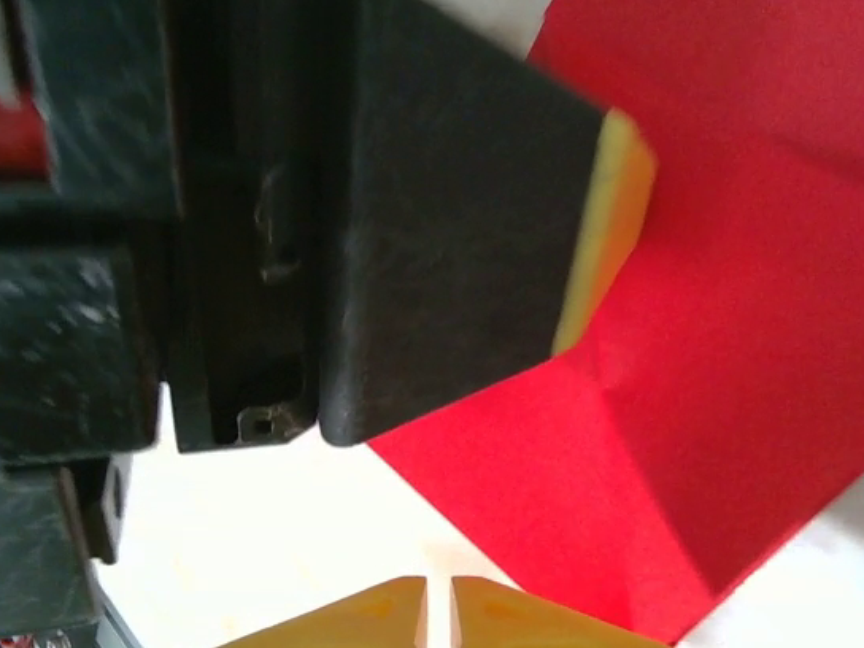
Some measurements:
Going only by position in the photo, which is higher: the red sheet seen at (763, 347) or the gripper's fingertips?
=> the red sheet seen at (763, 347)
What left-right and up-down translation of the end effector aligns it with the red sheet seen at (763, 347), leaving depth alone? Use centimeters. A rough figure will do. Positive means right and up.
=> 6, 3
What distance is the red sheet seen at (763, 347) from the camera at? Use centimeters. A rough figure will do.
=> 11
